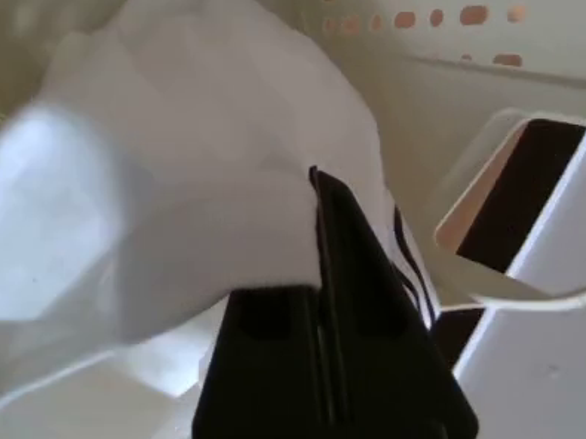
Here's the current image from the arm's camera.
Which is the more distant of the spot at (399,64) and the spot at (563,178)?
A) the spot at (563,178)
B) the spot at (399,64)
A
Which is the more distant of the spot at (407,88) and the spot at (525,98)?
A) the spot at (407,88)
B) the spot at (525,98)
A
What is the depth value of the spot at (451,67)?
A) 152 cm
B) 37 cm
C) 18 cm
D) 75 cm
B
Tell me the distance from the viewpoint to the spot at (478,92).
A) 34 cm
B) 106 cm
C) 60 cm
A
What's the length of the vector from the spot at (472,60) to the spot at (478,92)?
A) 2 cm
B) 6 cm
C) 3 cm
C
